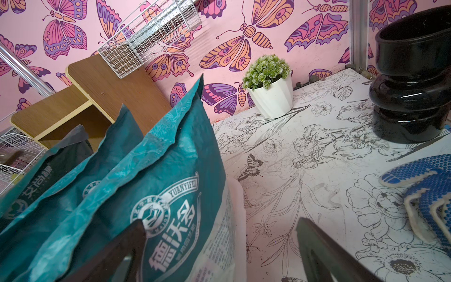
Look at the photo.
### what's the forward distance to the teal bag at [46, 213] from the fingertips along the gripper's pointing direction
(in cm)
2.7cm

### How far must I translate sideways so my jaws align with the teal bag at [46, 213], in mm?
left by 145mm

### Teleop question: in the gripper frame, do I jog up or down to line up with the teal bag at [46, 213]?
down

